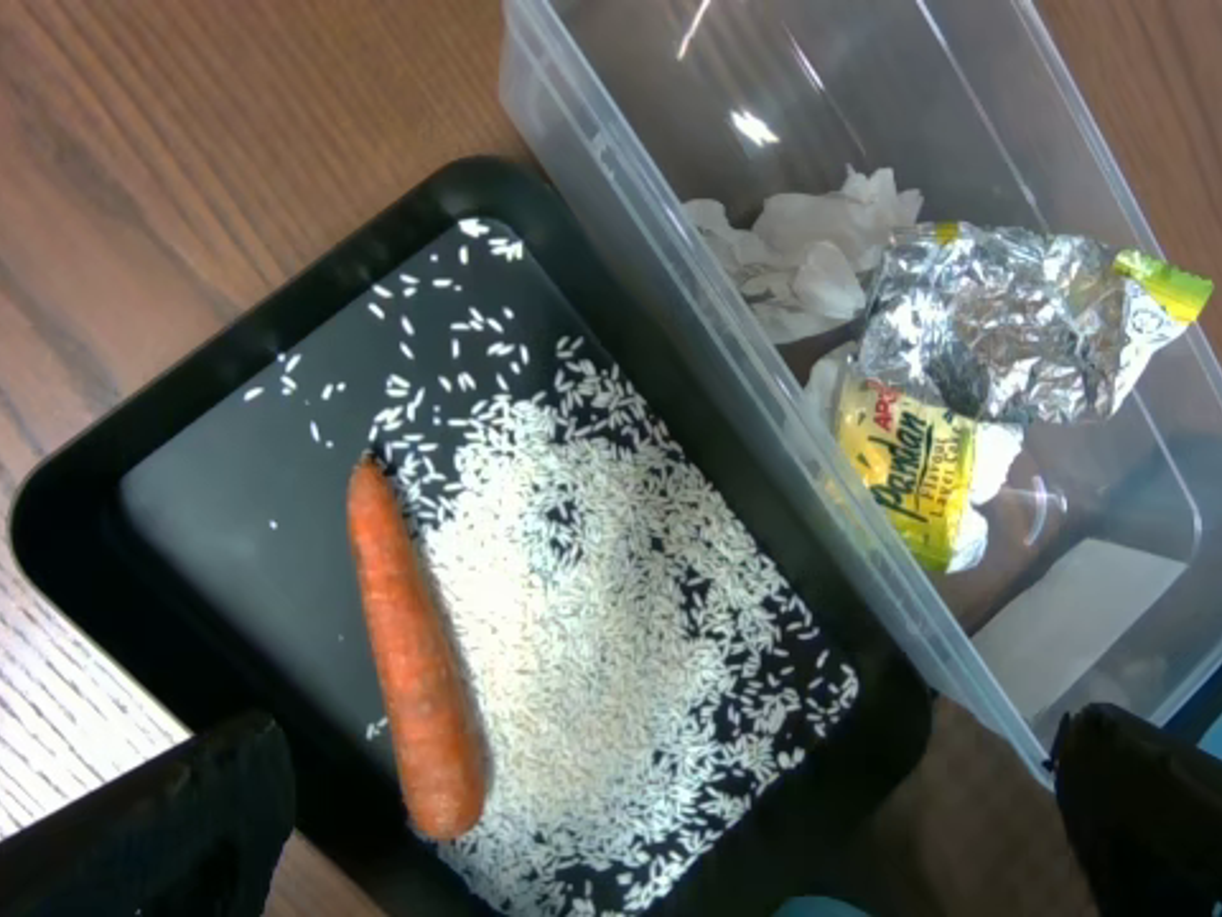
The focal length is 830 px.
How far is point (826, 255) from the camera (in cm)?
27.8
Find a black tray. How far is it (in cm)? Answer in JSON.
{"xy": [166, 615], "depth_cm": 26.9}
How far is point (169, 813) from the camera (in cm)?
7.3
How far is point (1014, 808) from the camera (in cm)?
37.7
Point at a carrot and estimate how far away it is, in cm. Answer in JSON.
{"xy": [416, 661], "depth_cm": 27.2}
